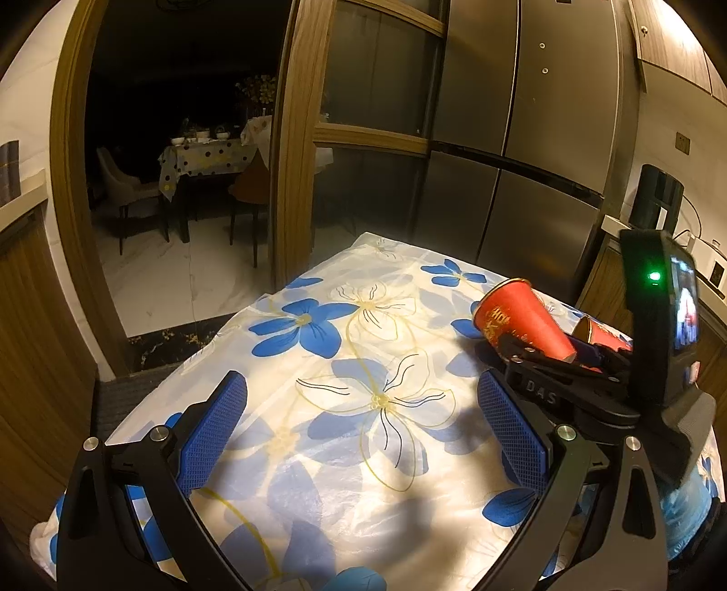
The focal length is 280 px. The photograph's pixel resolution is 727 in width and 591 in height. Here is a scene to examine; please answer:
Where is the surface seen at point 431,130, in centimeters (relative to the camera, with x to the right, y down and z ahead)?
(29.2, -69.9, 100.3)

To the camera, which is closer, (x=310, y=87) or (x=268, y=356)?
(x=268, y=356)

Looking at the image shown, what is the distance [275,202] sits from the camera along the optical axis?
34.92 inches

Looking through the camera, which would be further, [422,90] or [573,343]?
[422,90]

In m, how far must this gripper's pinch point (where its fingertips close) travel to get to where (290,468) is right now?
0.072

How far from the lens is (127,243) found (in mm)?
1758

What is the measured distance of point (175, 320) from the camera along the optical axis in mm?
1138

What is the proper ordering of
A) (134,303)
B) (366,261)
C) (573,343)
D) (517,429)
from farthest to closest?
(134,303)
(366,261)
(573,343)
(517,429)

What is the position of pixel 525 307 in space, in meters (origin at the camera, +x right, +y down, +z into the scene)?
(0.134, 0.008, 0.204)

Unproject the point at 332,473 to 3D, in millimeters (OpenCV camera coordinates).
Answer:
(-16, 99, 135)

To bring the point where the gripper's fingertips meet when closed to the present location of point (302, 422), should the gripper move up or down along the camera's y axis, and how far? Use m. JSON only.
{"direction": "down", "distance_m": 0.043}

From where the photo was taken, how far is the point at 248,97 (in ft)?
5.618

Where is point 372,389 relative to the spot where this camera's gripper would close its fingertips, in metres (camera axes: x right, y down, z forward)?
(0.008, 0.031, 0.063)

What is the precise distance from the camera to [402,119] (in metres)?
1.028

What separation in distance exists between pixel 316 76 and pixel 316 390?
93.6cm

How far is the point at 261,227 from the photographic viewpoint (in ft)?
6.652

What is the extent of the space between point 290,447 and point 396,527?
0.077 m

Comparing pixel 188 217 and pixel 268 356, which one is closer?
pixel 268 356

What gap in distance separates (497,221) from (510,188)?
12.5 centimetres

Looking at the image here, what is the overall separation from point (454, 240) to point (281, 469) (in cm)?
104.6

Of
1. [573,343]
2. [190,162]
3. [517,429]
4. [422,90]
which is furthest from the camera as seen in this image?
[190,162]

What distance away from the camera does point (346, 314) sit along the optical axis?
26.8 cm

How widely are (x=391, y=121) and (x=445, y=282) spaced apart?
969mm

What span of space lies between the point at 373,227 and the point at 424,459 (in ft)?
3.836

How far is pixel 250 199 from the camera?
4.667ft

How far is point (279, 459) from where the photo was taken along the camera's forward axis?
137 millimetres

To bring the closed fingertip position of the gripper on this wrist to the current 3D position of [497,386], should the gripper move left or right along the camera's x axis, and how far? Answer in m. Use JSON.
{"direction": "right", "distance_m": 0.050}
